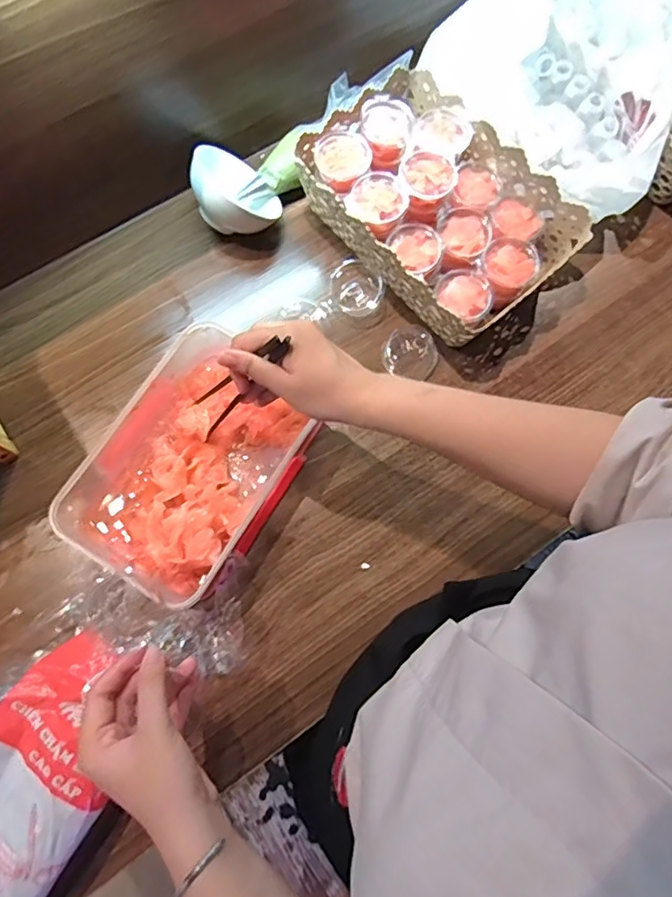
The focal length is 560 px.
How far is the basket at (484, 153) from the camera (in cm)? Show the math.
Endpoints: (336, 111), (524, 299)
True size ≈ 30.4 cm
Size in the image = √((524 − 336)² + (299 − 111)²) = 266 px
Depth = focal length × true size ÷ size in the image = 560 × 30.4 ÷ 266 = 64.0 cm
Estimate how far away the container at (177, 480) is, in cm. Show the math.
Endpoints: (230, 333), (67, 544)
True size ≈ 27.0 cm
Size in the image = √((230 − 67)² + (544 − 333)²) = 267 px
Depth = focal length × true size ÷ size in the image = 560 × 27.0 ÷ 267 = 56.6 cm
